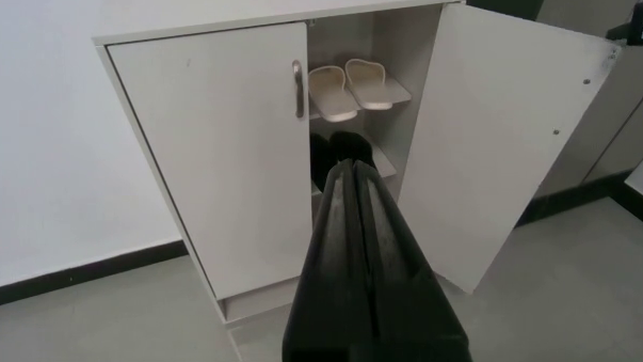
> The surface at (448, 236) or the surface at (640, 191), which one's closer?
the surface at (448, 236)
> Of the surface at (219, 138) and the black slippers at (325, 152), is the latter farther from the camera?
yep
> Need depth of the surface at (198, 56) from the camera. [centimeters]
42.2 cm
